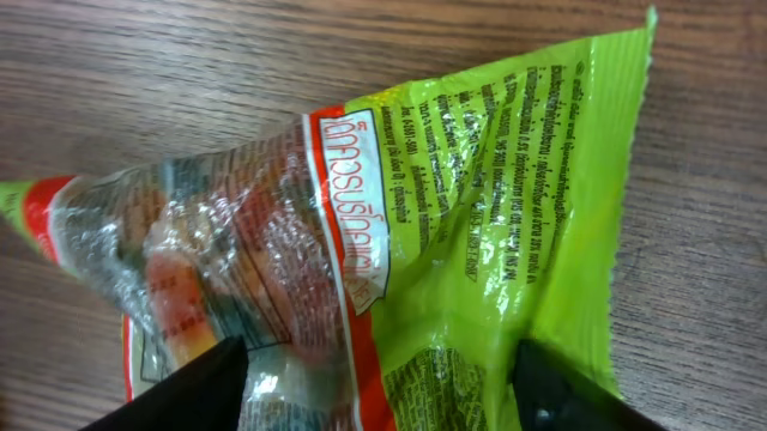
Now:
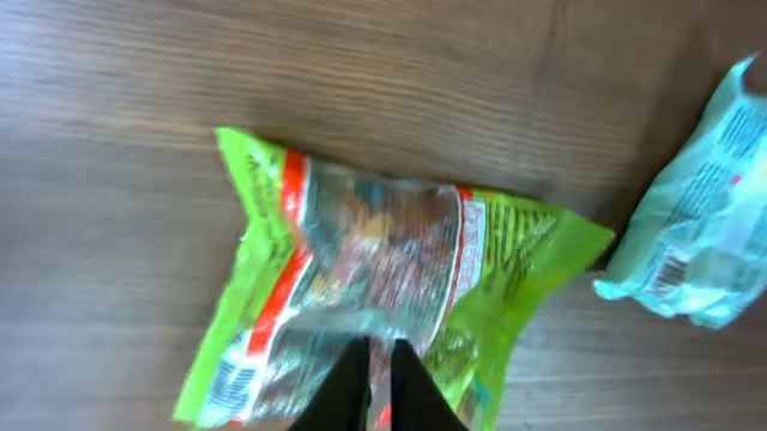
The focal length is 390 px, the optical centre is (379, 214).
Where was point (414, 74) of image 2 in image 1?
out of view
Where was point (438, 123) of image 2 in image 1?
out of view
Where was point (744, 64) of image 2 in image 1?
out of view
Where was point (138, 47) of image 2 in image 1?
out of view
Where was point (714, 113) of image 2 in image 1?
out of view
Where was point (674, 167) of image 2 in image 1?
out of view
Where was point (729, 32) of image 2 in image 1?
out of view
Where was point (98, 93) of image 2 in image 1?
out of view
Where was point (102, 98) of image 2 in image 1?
out of view
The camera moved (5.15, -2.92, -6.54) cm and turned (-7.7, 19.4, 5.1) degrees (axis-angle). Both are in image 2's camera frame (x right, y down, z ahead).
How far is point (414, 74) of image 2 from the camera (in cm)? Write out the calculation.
Match in image 1: out of view, so can't triangulate
Depth by eye ~ 16.5 cm
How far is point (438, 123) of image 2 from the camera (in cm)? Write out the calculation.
Match in image 1: out of view, so can't triangulate
Depth by eye ~ 17.3 cm
